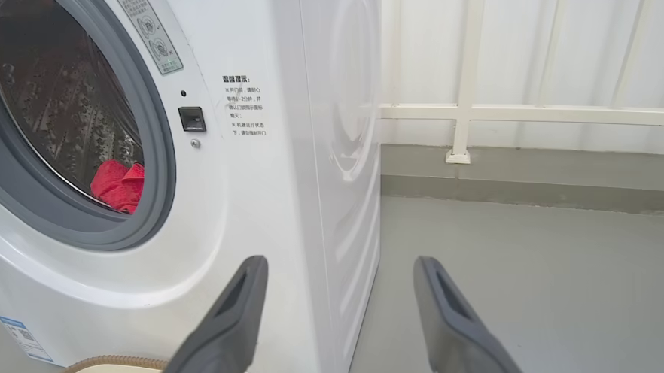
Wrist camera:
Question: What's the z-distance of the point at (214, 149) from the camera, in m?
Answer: 0.318 m

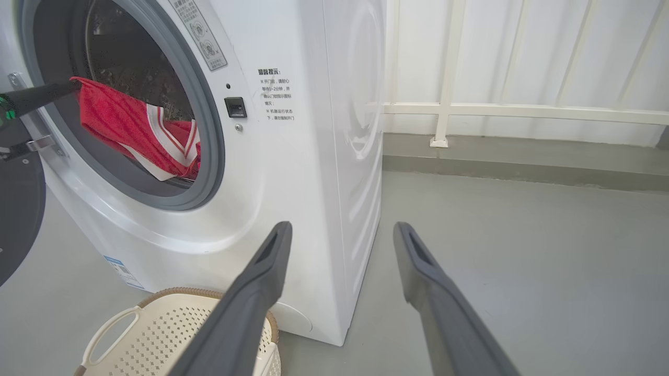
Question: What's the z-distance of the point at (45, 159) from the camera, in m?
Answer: 0.404 m

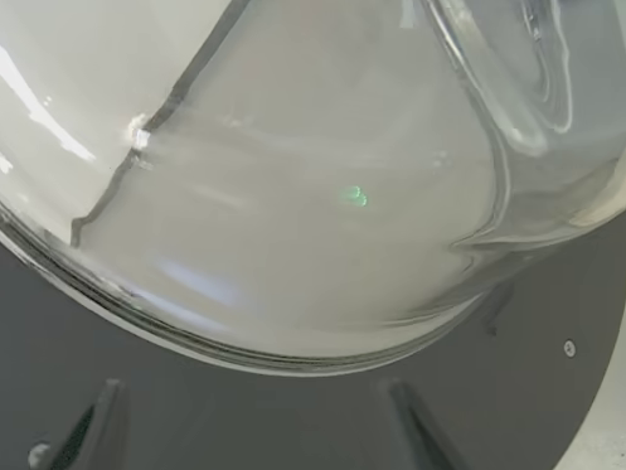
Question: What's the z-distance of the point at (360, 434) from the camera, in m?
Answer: 0.205 m

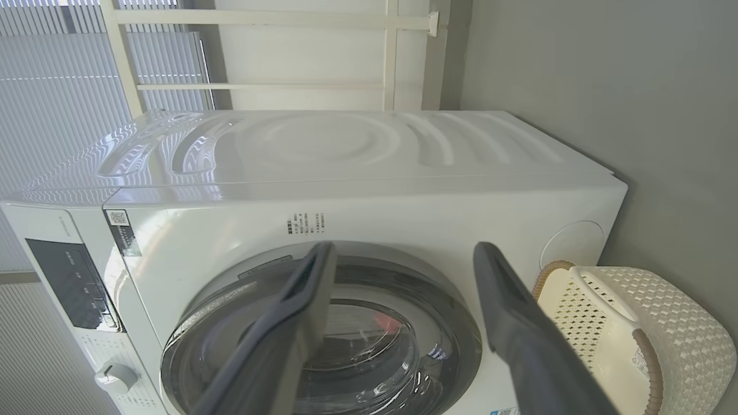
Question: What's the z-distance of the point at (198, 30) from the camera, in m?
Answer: 0.981 m

